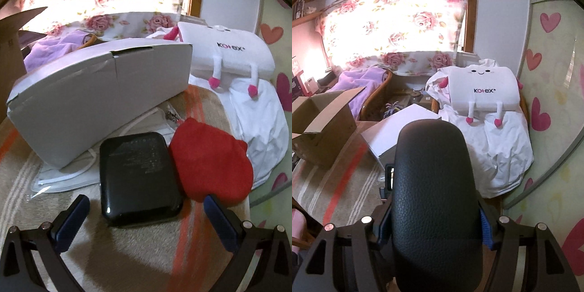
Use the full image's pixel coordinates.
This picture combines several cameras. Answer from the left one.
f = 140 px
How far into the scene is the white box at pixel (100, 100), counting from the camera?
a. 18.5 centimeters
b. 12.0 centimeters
b
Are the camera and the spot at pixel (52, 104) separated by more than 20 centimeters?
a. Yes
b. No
b
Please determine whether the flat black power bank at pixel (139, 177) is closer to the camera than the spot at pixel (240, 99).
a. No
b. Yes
b
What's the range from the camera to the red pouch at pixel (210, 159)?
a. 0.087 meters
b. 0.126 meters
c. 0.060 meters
b
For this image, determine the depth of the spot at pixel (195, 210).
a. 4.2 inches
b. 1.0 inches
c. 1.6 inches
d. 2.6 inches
a
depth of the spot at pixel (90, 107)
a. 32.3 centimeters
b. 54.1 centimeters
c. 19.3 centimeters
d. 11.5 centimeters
d
